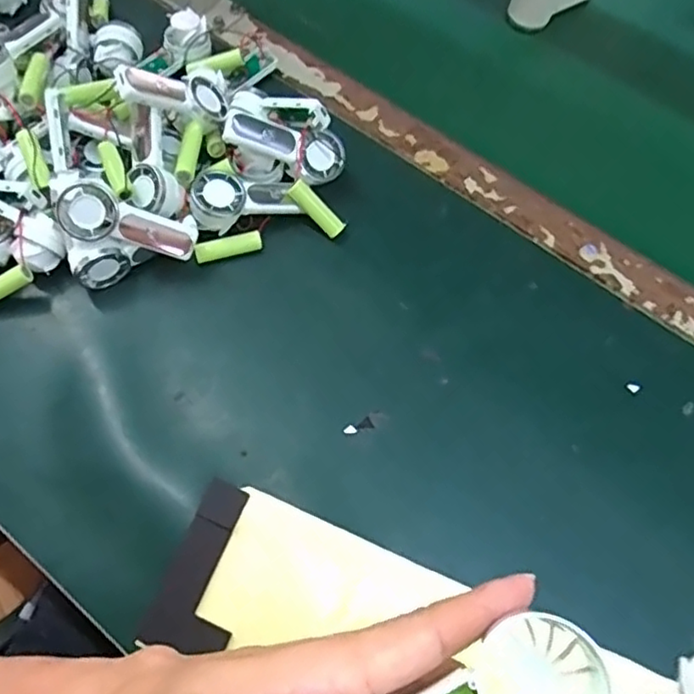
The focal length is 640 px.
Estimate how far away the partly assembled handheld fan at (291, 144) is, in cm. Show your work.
Endpoints: (222, 135), (345, 163)
Physical size ~ 9.5 cm
Size in the image = sqrt((345 - 222)**2 + (163 - 135)**2) = 126 px
Distance = focal length * physical size / size in the image = 640 * 9.5 / 126 = 48.3 cm
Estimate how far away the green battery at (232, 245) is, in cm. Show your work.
Endpoints: (194, 255), (262, 239)
Physical size ~ 5.3 cm
Size in the image = sqrt((262 - 194)**2 + (255 - 239)**2) = 70 px
Distance = focal length * physical size / size in the image = 640 * 5.3 / 70 = 48.5 cm
